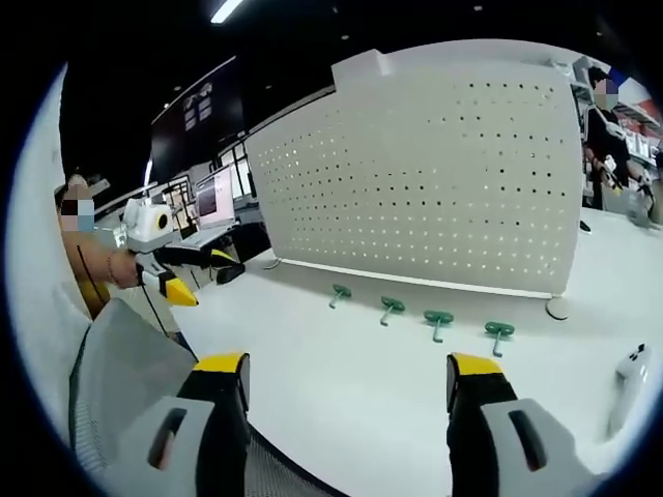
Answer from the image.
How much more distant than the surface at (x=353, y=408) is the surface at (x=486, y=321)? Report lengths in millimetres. 66 mm
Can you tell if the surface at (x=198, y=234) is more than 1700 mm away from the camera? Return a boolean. False
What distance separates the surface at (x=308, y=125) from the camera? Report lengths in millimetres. 381 mm
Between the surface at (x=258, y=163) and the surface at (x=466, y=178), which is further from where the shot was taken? The surface at (x=258, y=163)
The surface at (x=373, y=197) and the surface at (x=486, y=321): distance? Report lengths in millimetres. 279 mm
